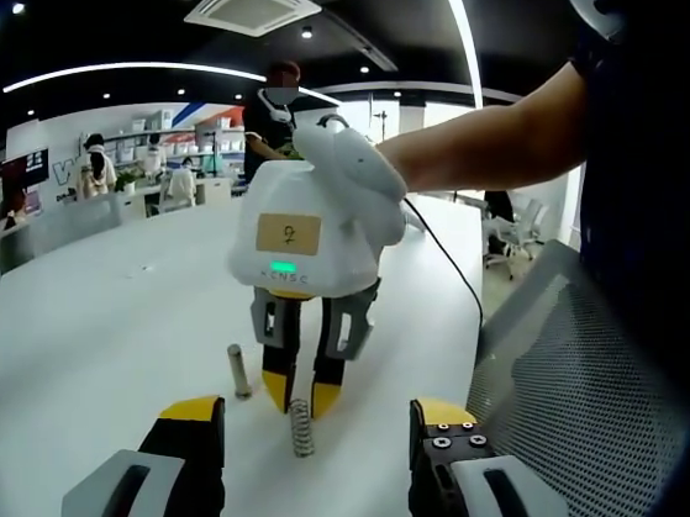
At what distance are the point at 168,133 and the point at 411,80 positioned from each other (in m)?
4.802

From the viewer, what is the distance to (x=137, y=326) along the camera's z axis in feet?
0.881

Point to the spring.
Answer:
(300, 427)

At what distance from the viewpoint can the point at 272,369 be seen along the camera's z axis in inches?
7.19

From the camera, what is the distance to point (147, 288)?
36.8 centimetres

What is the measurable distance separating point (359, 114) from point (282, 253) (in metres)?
6.413

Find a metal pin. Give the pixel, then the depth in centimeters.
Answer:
(238, 372), 19.2 centimeters

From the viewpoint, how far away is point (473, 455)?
0.059m

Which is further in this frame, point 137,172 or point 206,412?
point 137,172

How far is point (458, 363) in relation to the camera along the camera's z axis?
26.9 cm

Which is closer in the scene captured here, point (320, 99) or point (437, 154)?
point (437, 154)

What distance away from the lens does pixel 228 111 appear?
14.736ft

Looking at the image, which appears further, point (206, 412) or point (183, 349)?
point (183, 349)

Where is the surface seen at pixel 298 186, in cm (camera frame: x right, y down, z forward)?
(-1.8, -2.8, 9.9)

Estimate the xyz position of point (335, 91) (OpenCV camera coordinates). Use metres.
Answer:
(-0.152, -3.953, 5.277)

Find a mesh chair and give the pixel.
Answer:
[574,381]

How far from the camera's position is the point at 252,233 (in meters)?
0.100

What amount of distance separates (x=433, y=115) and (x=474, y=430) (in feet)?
19.696

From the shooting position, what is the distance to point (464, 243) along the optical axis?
768mm

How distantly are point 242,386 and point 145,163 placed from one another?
422.0cm
